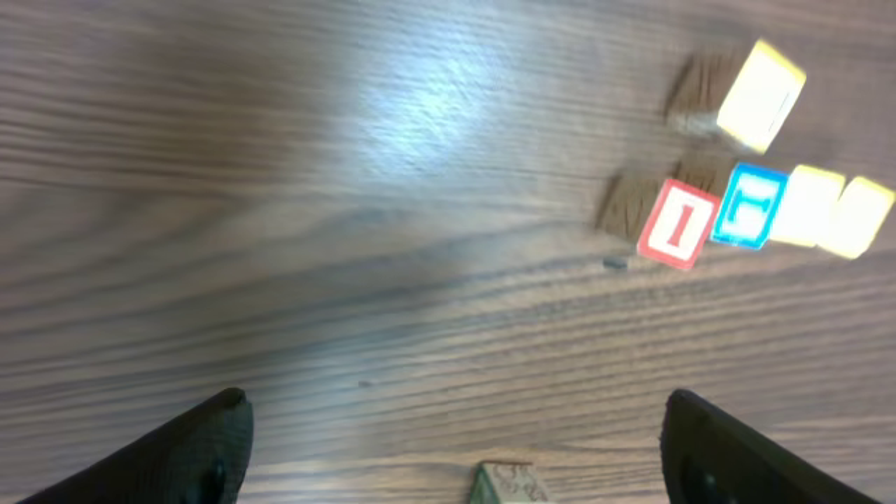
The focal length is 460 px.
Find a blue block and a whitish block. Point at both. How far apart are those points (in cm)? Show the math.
Blue block: pixel (742, 230), depth ≈ 19.0 cm
Whitish block: pixel (816, 184), depth ≈ 19.3 cm
Difference in the image plane ≈ 3.9 cm
Depth difference = 19.3 − 19.0 = 0.3 cm
Distance = √(difference in the image plane² + depth difference²) = √(3.9² + 0.3²) = 3.9 cm
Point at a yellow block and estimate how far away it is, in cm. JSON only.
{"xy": [770, 81], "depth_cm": 17.3}
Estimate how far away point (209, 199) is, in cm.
16.6
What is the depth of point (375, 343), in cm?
19.8
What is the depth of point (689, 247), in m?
0.186
